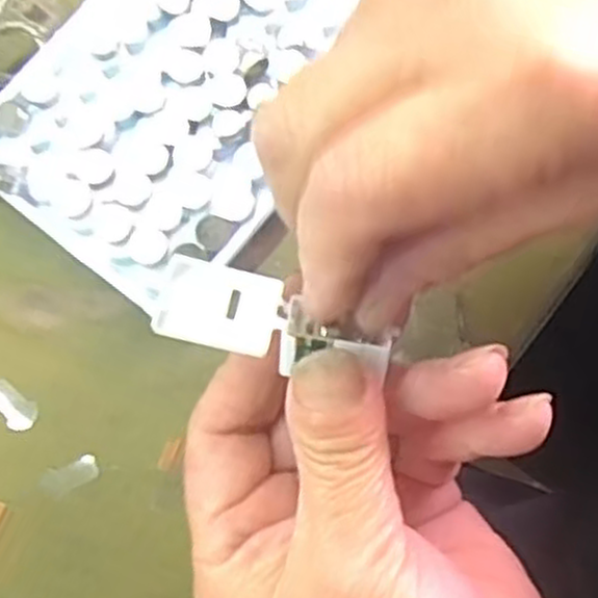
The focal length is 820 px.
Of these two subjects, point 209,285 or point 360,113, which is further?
point 209,285

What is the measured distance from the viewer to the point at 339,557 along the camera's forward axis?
0.176 metres

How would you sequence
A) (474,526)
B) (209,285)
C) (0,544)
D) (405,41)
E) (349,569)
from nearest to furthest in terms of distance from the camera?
(405,41), (349,569), (209,285), (474,526), (0,544)

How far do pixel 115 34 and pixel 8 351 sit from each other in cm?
11.1

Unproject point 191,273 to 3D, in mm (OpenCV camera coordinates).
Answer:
(-25, -6, 195)

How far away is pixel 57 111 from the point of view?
0.898 feet

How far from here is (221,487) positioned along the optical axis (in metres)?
0.199

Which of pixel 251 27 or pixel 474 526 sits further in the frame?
pixel 251 27

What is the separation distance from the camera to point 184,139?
0.264 m

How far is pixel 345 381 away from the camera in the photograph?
0.590 feet

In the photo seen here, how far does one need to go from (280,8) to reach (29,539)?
0.189 meters

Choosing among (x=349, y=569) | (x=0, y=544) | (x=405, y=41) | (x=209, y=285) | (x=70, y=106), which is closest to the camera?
(x=405, y=41)

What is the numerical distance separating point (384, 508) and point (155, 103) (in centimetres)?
15.5

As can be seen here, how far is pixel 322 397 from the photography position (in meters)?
0.179

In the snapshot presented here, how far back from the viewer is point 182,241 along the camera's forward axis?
0.255 metres

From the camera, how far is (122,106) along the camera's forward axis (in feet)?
0.888

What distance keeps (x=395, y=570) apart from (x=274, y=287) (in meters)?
0.070

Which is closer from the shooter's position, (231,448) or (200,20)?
(231,448)

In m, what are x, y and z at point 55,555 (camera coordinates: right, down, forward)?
(-0.072, 0.076, 0.247)

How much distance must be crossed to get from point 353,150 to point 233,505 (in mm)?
94

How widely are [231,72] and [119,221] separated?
0.061 m

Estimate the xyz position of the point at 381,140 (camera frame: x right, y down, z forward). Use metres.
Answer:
(0.015, -0.029, 0.149)

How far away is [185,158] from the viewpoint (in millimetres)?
263
